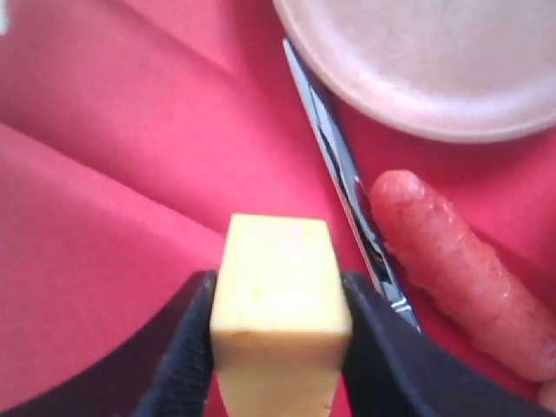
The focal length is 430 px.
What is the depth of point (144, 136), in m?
0.165
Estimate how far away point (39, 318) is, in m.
0.170
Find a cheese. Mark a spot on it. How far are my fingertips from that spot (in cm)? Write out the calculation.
Where the fingertips would meet: pixel (282, 303), depth ≈ 12.0 cm
Cheese: pixel (281, 321), depth ≈ 9.4 cm
Ahead = object depth - fingertip depth = 9.4 - 12.0 = -2.6 cm
Right of the fingertips ≈ -0.1 cm
Down from the fingertips ≈ -0.3 cm
Total distance = sqrt(ahead^2 + right^2 + down^2) = sqrt((-2.6)^2 + (-0.1)^2 + (-0.3)^2) = 2.6 cm
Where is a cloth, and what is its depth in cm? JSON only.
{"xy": [153, 119], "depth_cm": 16.5}
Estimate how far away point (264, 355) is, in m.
0.098
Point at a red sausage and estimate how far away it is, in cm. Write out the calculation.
Location: (446, 261)
Opposite edges: (437, 305), (494, 251)
Apparent size = sqrt((494 - 437)^2 + (305 - 251)^2) = 79 px
Real size ≈ 2.8 cm
Depth = focal length * real size / apparent size = 430 * 2.8 / 79 = 15.2 cm
